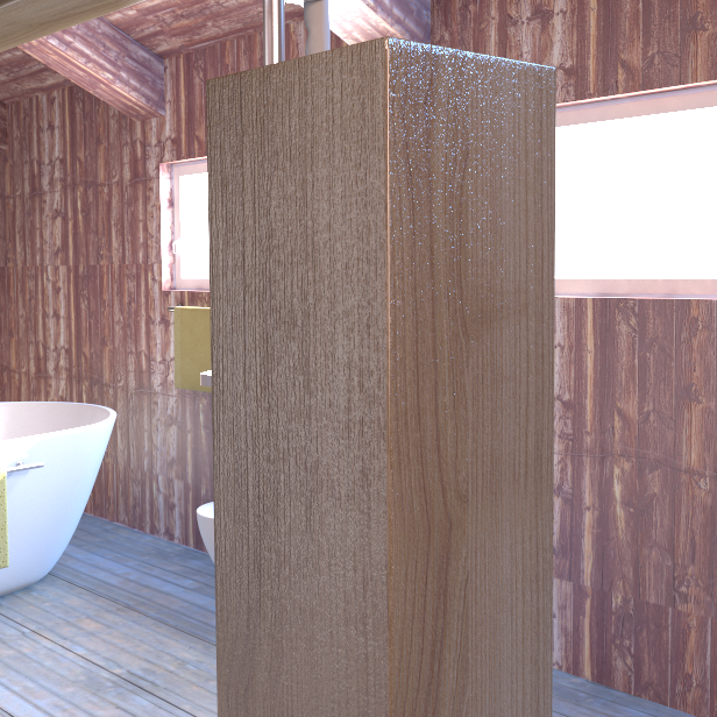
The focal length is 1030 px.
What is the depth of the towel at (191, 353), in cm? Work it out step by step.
Opposite edges: (191, 306), (192, 390)
Real size: about 35.9 cm
Size in pixels = sqrt((192 - 191)^2 + (390 - 306)^2) = 84 px
Depth = focal length * real size / size in pixels = 1030 * 35.9 / 84 = 440.2 cm
